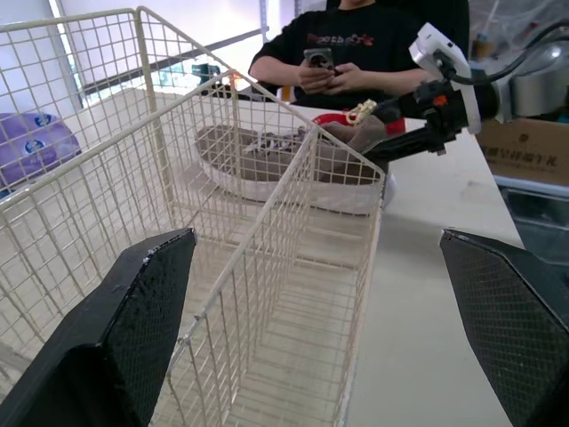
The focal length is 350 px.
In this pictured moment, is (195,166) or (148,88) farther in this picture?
(195,166)

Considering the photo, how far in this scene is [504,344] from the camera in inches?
2.80

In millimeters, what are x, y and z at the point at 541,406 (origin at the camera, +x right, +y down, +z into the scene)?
(46, 34, 62)

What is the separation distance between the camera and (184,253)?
0.295ft

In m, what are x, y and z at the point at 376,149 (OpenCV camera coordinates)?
(0.102, -0.071, 0.388)

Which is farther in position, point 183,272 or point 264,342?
point 264,342

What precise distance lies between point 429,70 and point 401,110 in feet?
0.154

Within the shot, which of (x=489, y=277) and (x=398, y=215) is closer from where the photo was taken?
(x=489, y=277)

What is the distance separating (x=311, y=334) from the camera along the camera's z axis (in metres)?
0.299

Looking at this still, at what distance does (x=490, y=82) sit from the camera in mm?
313

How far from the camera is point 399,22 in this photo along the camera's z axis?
108.9 centimetres

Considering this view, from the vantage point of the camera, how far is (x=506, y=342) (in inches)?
2.78

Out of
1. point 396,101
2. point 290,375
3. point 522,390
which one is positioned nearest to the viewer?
point 522,390

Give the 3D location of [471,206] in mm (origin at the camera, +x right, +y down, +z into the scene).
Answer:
(248, -9, 461)

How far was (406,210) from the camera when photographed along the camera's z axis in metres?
0.448

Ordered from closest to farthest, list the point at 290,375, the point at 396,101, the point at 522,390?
1. the point at 522,390
2. the point at 290,375
3. the point at 396,101

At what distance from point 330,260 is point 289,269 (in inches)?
1.86

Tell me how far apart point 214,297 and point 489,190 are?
1.585 ft

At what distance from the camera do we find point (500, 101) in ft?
1.056

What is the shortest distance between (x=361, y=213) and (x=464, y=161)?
259 mm

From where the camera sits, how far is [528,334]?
2.51 inches

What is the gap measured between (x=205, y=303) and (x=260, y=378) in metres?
0.154

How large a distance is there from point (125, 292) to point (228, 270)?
0.308ft
